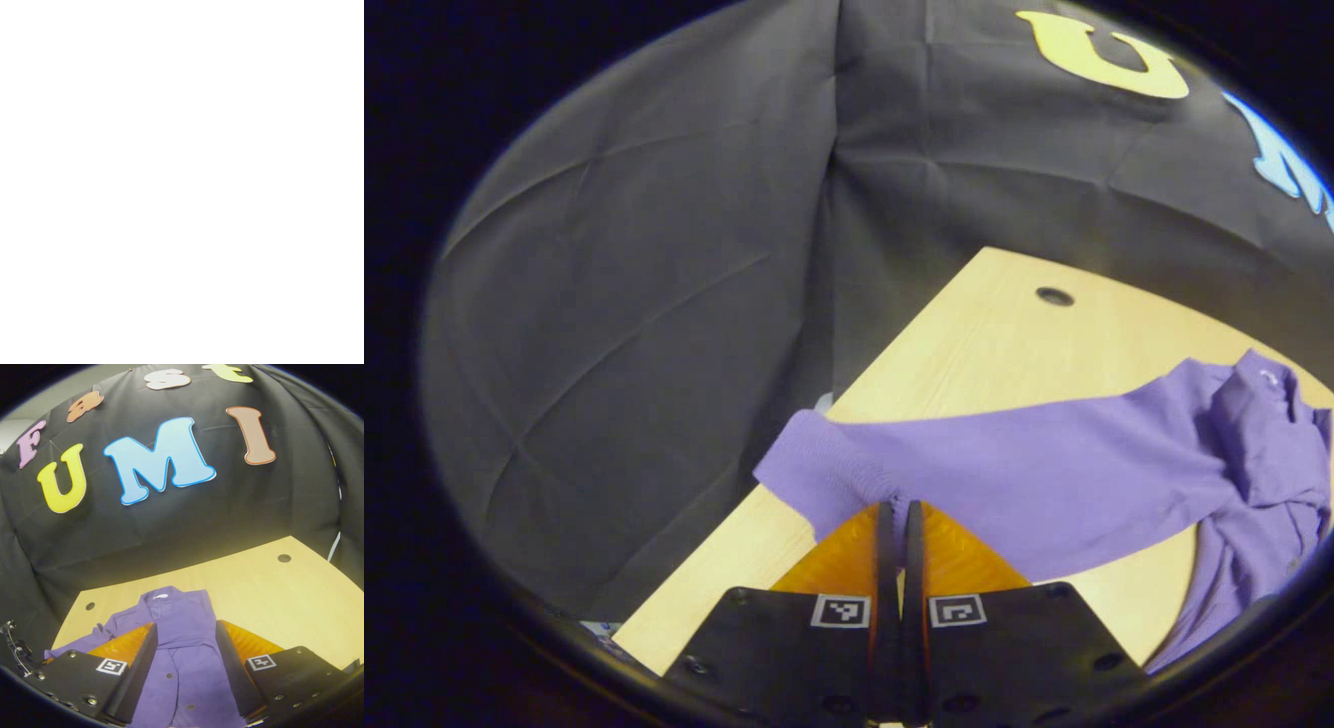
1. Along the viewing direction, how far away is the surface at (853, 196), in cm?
75.4 cm
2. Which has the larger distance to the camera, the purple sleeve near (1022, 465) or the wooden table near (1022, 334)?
the wooden table
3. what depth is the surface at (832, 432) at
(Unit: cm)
19.9 cm
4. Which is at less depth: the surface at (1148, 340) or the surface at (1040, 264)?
the surface at (1148, 340)
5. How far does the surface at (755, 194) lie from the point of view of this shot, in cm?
64.9 cm
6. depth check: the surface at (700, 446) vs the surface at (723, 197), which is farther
the surface at (700, 446)
